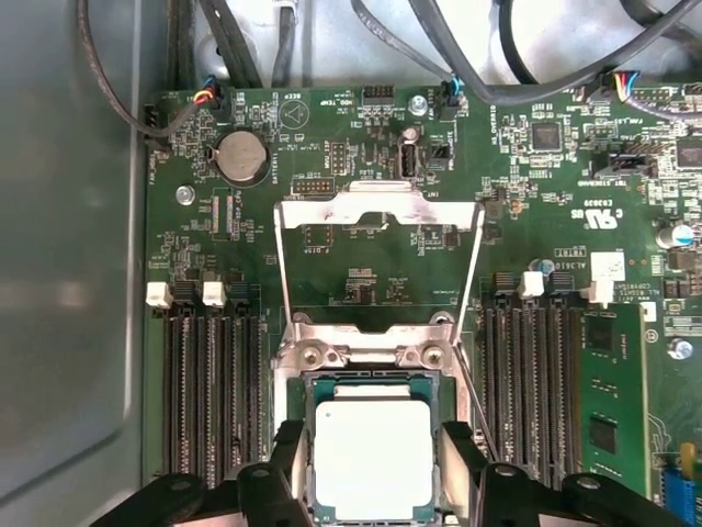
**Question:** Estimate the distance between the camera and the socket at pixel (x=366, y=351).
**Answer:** about 16 cm

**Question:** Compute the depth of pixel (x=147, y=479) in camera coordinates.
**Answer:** about 17 cm

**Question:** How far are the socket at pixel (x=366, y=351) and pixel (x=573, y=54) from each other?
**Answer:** about 16 cm

